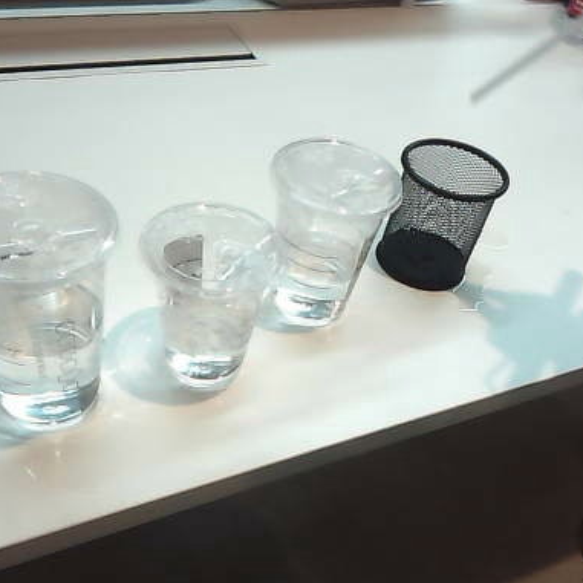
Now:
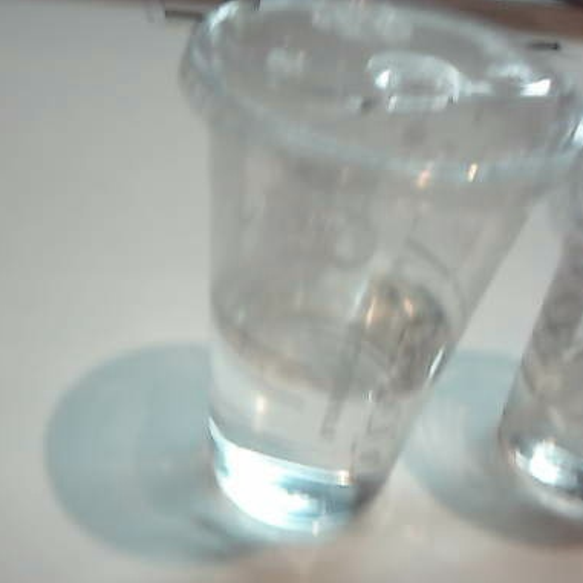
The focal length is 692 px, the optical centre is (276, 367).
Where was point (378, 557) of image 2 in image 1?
[97, 429]
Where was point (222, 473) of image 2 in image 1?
[6, 405]
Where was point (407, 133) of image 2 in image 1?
[28, 261]
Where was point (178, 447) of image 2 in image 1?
out of view
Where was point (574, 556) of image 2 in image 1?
[200, 410]
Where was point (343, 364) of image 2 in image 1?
[37, 345]
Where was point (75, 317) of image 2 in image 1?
out of view
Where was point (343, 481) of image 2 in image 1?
[64, 395]
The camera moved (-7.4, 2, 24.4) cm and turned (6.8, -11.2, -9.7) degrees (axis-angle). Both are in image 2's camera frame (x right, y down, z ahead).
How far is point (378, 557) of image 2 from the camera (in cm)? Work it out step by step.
Match in image 1: (97, 429)
Lens distortion: small
With the camera's turn undone = (97, 429) rotated by (-6.8, 11.2, 9.7) degrees = (219, 490)
Shift in x = 219 - 378 = -159 px
Pixels from centre = 219 - 276 = -57 px
Depth = (focal length · move right - pixels from centre · move ahead) / shift = (692 · (-7.4) - (-57) · 24.4) / (-159) = (-5120.8 - (-1390.8)) / (-159) = -3730 / (-159) = 23.5 cm
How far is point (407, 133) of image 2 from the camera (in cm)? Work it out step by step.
Match in image 1: (28, 261)
Lens distortion: small
With the camera's turn undone = (28, 261) rotated by (-6.8, 11.2, 9.7) degrees = (187, 320)
Shift in x = 187 - 407 = -220 px
Pixels from centre = 187 - 276 = -89 px
Depth = (focal length · move right - pixels from centre · move ahead) / shift = (692 · (-7.4) - (-89) · 24.4) / (-220) = (-5120.8 - (-2171.6)) / (-220) = -2949.2 / (-220) = 13.4 cm
